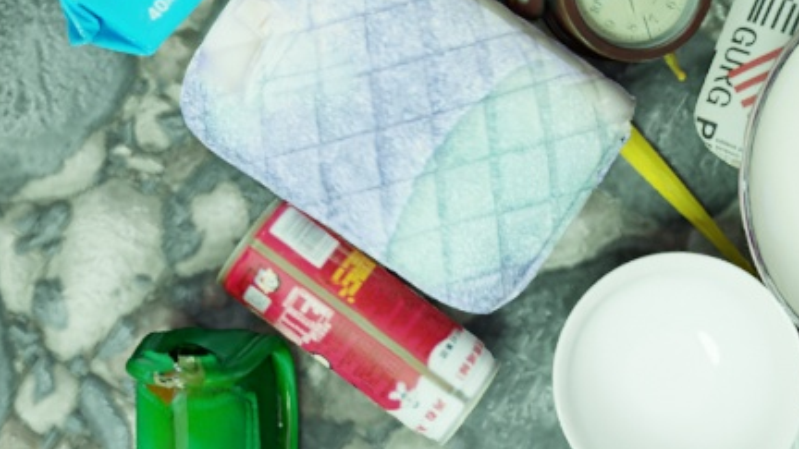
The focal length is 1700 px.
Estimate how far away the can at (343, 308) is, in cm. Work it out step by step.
Edge pixels: (246, 236), (475, 406)
Actual size: about 13.6 cm
Size in the image = sqrt((475 - 246)^2 + (406 - 236)^2) = 285 px
Distance from the camera = focal length * actual size / size in the image = 1700 * 13.6 / 285 = 81.1 cm
